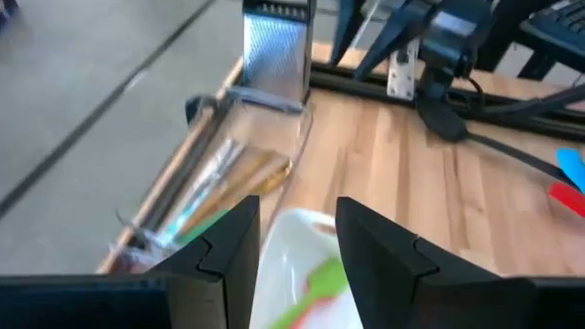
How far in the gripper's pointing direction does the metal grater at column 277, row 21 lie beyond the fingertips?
43.9 centimeters along the approach axis.

